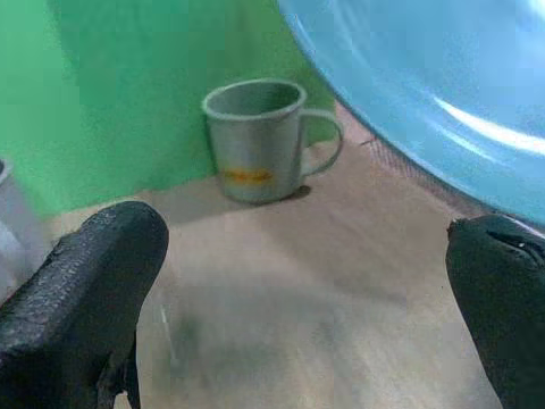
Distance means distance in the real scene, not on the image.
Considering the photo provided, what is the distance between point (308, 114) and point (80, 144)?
0.188 m

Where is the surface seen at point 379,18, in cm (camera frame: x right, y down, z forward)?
(3.9, -6.7, 16.5)

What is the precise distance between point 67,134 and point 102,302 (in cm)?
33.8

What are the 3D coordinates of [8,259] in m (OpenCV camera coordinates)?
(-0.164, 0.034, 0.284)

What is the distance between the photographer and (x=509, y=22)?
0.160 m

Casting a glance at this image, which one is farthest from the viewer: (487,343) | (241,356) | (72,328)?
(241,356)

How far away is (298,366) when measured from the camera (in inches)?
9.65

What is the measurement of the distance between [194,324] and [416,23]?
0.202 meters

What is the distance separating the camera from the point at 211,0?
1.184ft

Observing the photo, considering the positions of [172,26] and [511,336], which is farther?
[172,26]

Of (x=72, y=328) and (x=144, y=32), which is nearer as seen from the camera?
(x=72, y=328)

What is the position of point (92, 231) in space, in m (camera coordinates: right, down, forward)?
(-0.030, 0.005, 0.077)

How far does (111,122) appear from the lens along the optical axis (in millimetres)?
377

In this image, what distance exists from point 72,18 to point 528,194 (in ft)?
1.073

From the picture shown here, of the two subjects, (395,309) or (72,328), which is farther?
(395,309)

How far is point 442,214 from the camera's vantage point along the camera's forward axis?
1.124ft

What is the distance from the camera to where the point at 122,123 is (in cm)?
38.0

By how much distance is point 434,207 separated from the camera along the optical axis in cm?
35.1

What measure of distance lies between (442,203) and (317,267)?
0.382ft

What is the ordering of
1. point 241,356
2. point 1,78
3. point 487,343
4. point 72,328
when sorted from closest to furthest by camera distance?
point 72,328, point 487,343, point 241,356, point 1,78

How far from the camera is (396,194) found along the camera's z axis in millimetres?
371

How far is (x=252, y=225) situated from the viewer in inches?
13.94
